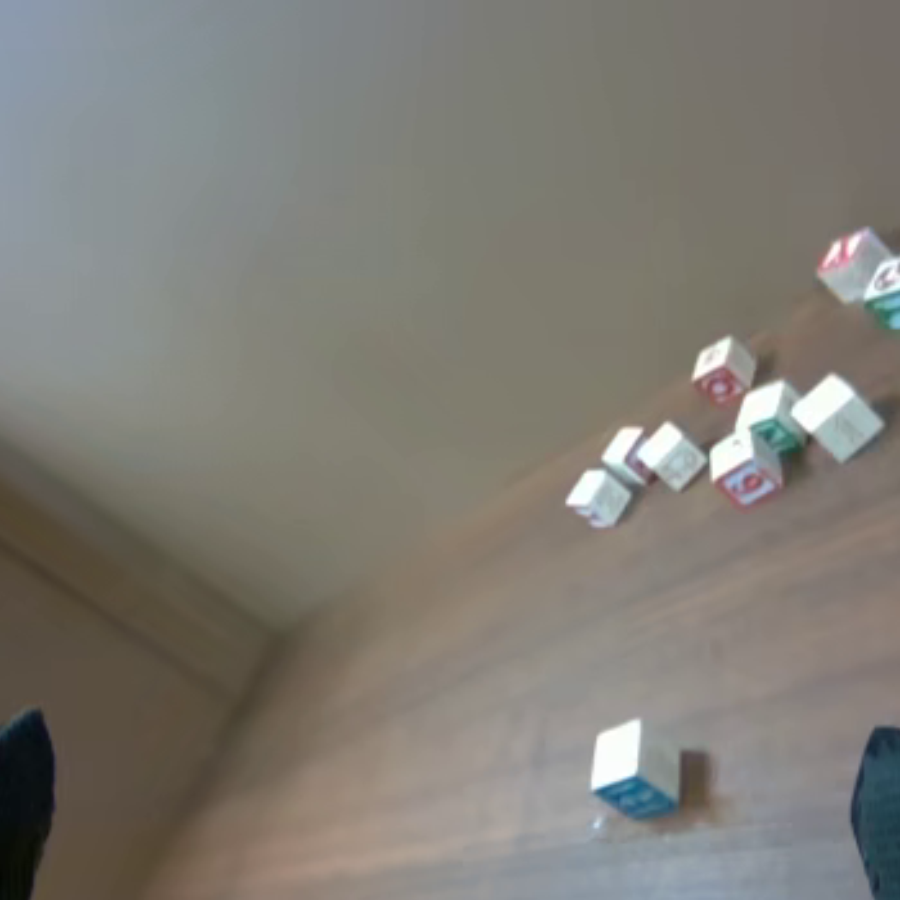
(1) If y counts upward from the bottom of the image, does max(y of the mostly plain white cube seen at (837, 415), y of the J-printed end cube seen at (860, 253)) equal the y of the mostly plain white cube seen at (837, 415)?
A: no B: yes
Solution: A
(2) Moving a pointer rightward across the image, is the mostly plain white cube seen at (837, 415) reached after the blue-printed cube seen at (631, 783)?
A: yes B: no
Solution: A
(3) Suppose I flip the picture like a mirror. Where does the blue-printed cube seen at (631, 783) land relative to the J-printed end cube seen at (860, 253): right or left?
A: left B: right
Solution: B
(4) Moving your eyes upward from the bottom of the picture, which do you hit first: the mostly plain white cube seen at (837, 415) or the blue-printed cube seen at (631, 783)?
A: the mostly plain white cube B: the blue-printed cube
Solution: B
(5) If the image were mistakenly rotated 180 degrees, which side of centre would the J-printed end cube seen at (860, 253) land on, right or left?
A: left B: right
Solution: A
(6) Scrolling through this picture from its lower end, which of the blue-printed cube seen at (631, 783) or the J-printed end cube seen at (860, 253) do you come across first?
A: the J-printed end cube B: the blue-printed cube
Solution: B
